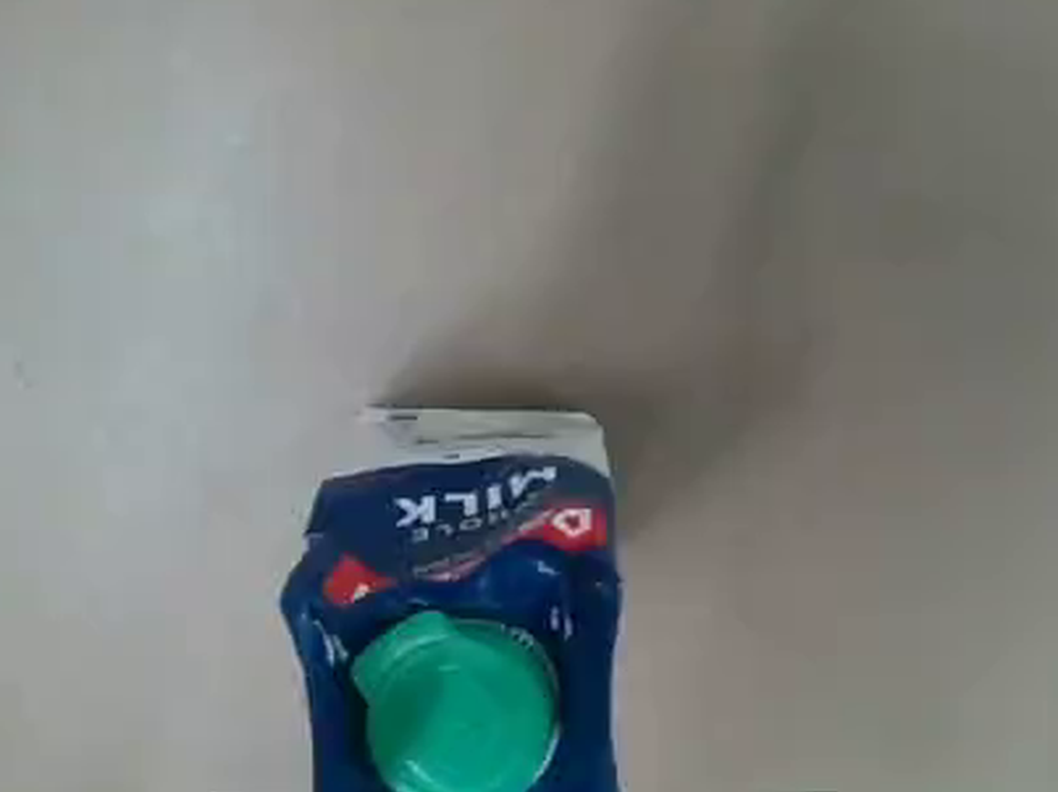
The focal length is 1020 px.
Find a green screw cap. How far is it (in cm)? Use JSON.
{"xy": [458, 717], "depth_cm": 16.8}
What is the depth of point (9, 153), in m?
0.309
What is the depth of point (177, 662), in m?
0.365
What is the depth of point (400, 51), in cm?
31.0
